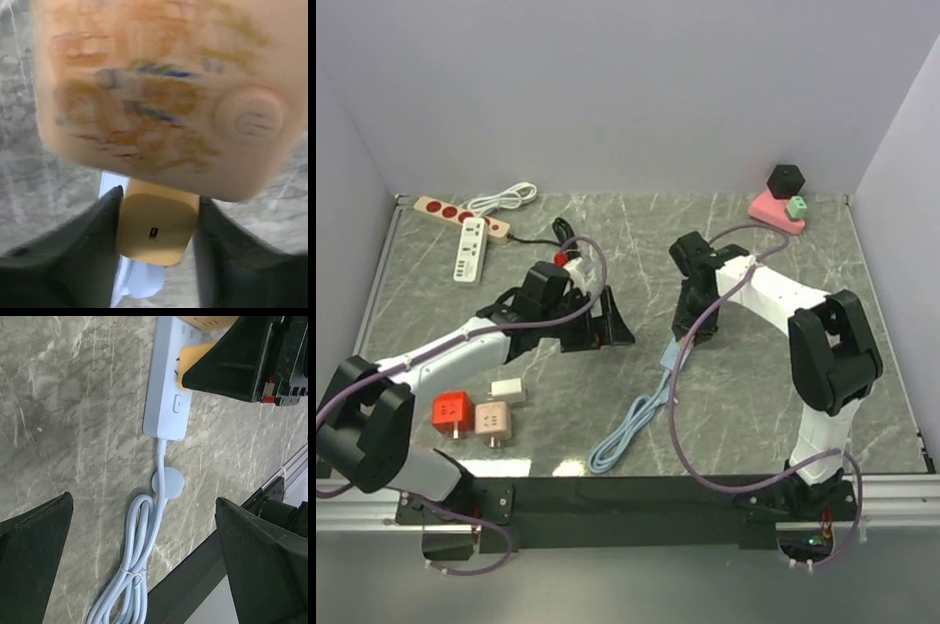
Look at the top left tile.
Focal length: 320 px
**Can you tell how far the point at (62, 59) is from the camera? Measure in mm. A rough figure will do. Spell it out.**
eighty-four millimetres

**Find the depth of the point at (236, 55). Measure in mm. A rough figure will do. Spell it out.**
seventy-six millimetres

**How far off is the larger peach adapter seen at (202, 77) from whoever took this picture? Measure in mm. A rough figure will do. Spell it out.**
seventy-nine millimetres

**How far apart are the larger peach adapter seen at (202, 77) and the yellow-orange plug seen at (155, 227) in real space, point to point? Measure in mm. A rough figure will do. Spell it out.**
sixty-seven millimetres

